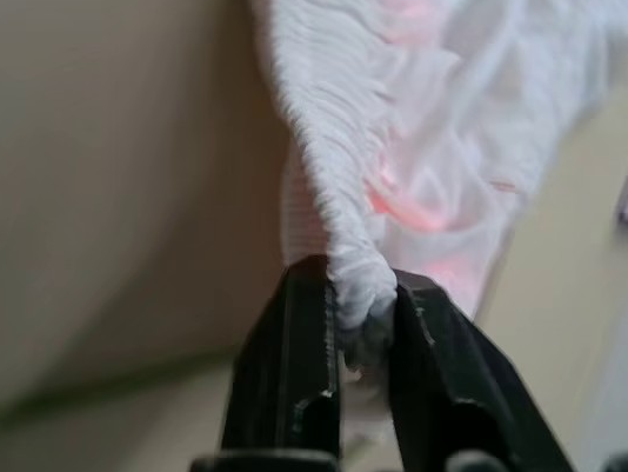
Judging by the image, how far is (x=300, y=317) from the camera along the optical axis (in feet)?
0.224

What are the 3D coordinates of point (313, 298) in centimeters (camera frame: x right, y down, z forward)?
(0.0, 1.0, 7.2)

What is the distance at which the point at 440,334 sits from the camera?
67 millimetres

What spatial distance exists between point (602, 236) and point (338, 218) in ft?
1.328

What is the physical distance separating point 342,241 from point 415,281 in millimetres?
15

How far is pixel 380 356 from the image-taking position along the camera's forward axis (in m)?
0.079

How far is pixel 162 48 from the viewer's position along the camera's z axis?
0.309 ft

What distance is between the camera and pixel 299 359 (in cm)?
6.3

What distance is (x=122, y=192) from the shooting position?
3.85 inches

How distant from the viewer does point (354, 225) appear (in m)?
0.078

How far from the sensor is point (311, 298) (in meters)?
0.072

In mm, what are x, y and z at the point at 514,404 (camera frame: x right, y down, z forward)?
(28, 23, 62)

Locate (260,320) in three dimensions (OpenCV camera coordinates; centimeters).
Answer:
(-0.8, 1.3, 6.9)

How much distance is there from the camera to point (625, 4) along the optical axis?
25.4 centimetres
